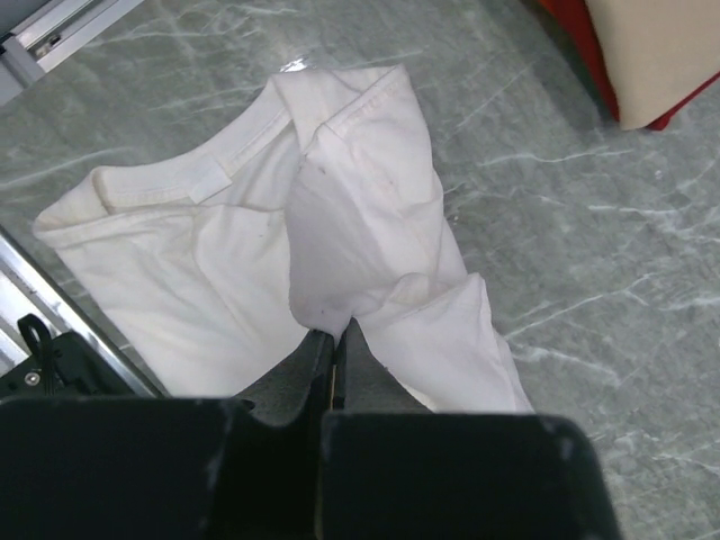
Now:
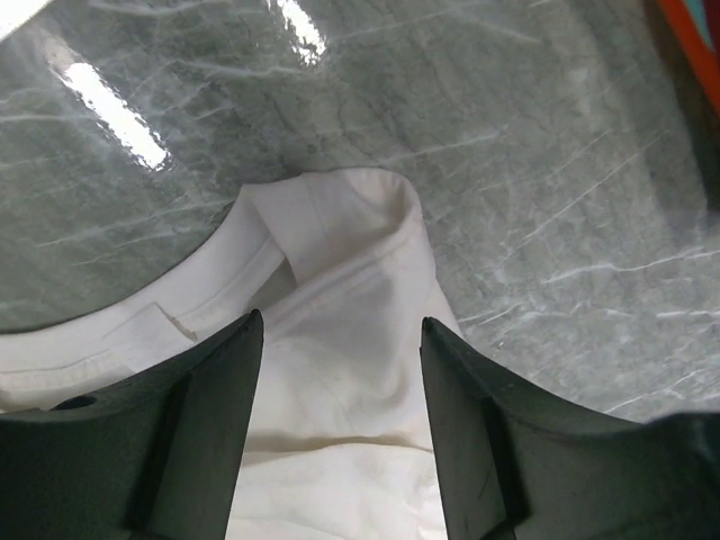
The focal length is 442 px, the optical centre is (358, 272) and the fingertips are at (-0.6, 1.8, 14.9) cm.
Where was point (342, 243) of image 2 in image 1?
[327, 109]
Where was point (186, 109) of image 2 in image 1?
[236, 31]
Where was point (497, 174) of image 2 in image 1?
[427, 78]
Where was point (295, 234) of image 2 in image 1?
[299, 103]
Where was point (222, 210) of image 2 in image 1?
[253, 93]
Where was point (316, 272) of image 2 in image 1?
[310, 127]
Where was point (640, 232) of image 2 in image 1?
[549, 129]
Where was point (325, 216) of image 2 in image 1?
[317, 92]
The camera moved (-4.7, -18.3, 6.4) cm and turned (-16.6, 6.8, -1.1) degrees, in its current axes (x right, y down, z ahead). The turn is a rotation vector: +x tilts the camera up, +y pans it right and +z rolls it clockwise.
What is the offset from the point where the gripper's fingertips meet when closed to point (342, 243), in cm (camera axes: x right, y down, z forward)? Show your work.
Same point in image 1: (327, 109)
Lens distortion: small
Corrected for the turn = (327, 109) rotated by (16.6, -6.8, 1.1) degrees = (268, -65)
Parallax in y = -65 − 243 = -308 px
Pixels from centre = -65 − 272 = -337 px
Depth = (focal length × move down − pixels from centre × move ahead) ÷ parallax = (442 × (-18.3) − (-337) × 6.4) ÷ (-308) = (-8088.6 − (-2156.8)) ÷ (-308) = -5931.8 ÷ (-308) = 19.3 cm
Right of the camera = (x − centre x) × depth ÷ focal length = (342 − 358) × 19.3 ÷ 442 = -0.7 cm
Down from the camera = (y − centre y) × depth ÷ focal length = (243 − 272) × 19.3 ÷ 442 = -1.3 cm
From the fingertips = (right, down, depth) − fingertips = (-0.7, -1.3, 19.3) − (-0.6, 1.8, 14.9) = (-0.1, -3.1, 4.4) cm
Is that point where the fingertips would close? no
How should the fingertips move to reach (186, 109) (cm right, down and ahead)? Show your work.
Same point in image 1: (236, 31)
Lens distortion: small
Corrected for the turn = (236, 31) rotated by (16.6, -6.8, 1.1) degrees = (145, -196)
Parallax in y = -196 − 109 = -305 px
Pixels from centre = -196 − 272 = -468 px
Depth = (focal length × move down − pixels from centre × move ahead) ÷ parallax = (442 × (-18.3) − (-468) × 6.4) ÷ (-305) = (-8088.6 − (-2995.2)) ÷ (-305) = -5093.4 ÷ (-305) = 16.7 cm
Right of the camera = (x − centre x) × depth ÷ focal length = (186 − 358) × 16.7 ÷ 442 = -6.5 cm
Down from the camera = (y − centre y) × depth ÷ focal length = (109 − 272) × 16.7 ÷ 442 = -6.2 cm
From the fingertips = (right, down, depth) − fingertips = (-6.5, -6.2, 16.7) − (-0.6, 1.8, 14.9) = (-5.9, -8.0, 1.8) cm
Is that point where the fingertips would close? no
